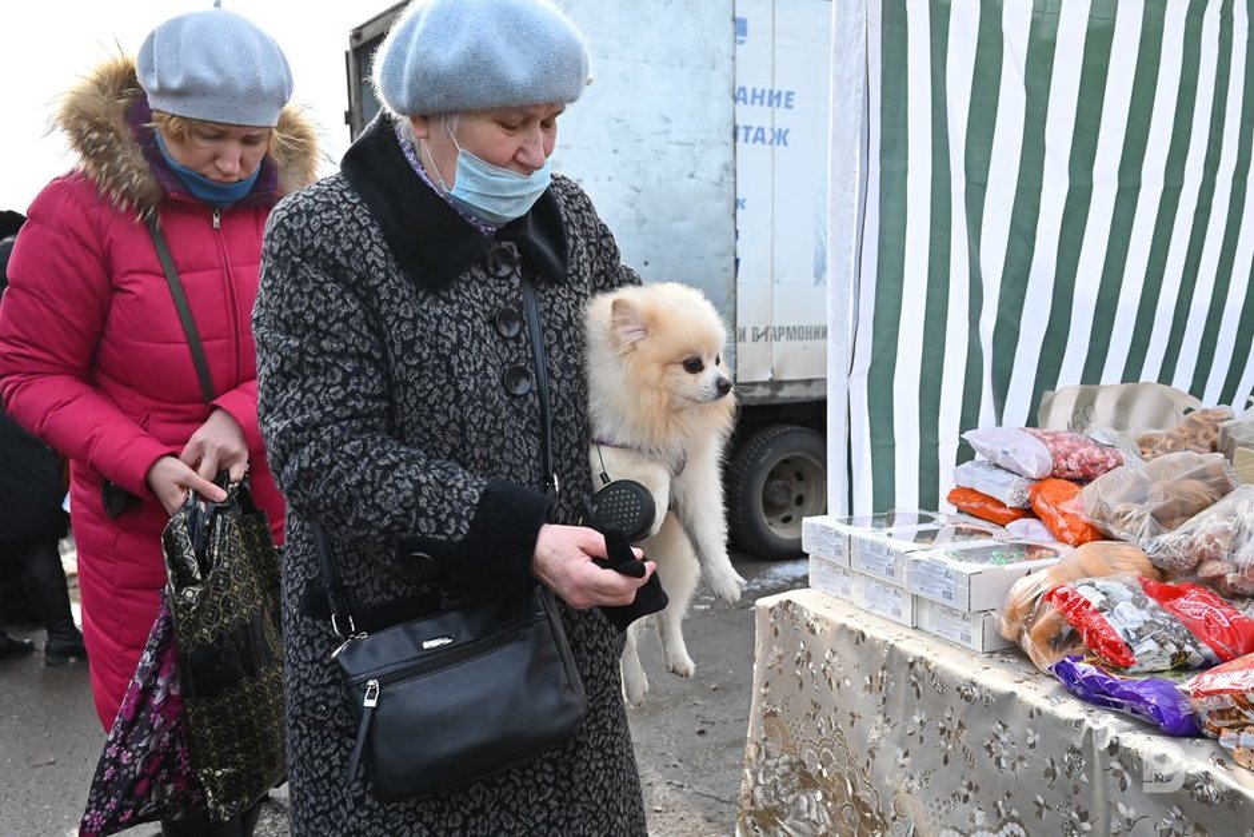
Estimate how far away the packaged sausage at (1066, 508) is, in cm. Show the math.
Endpoints: (1046, 478), (1079, 546)
Physical span ≈ 17.5 cm
Apparent span = √((1079 - 1046)² + (546 - 478)²) = 76 px
Focal length ≈ 990 px
Depth = focal length · physical span / apparent span = 990 · 17.5 / 76 = 228.0 cm
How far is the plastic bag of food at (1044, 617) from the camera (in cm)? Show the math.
Endpoints: (1028, 658), (1139, 547)
Physical span ≈ 30.9 cm
Apparent span = √((1139 - 1028)² + (658 - 547)²) = 157 px
Depth = focal length · physical span / apparent span = 990 · 30.9 / 157 = 194.8 cm
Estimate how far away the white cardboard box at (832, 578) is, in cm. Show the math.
Endpoints: (807, 569), (852, 587)
Physical span ≈ 11.7 cm
Apparent span = √((852 - 807)² + (587 - 569)²) = 48 px
Depth = focal length · physical span / apparent span = 990 · 11.7 / 48 = 241.3 cm
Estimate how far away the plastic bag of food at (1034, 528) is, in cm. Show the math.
Endpoints: (1005, 529), (1057, 541)
Physical span ≈ 12.7 cm
Apparent span = √((1057 - 1005)² + (541 - 529)²) = 53 px
Depth = focal length · physical span / apparent span = 990 · 12.7 / 53 = 237.2 cm
